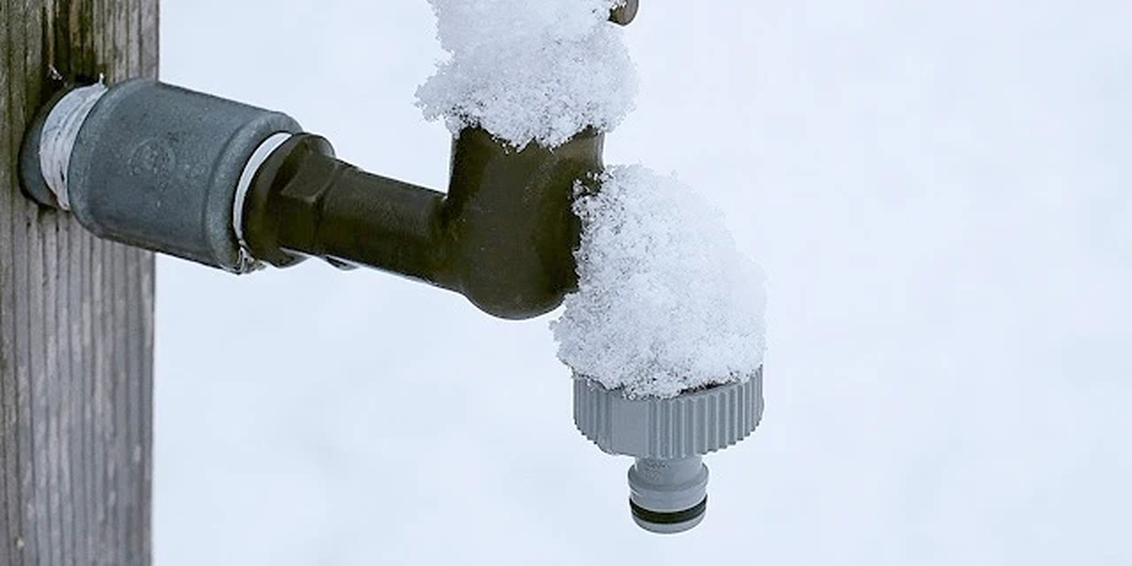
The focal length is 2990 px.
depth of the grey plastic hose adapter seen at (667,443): 591 mm
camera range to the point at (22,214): 644 mm
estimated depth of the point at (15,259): 645 mm
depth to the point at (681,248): 592 mm
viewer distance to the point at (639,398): 590 mm
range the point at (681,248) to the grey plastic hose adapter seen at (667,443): 39 mm
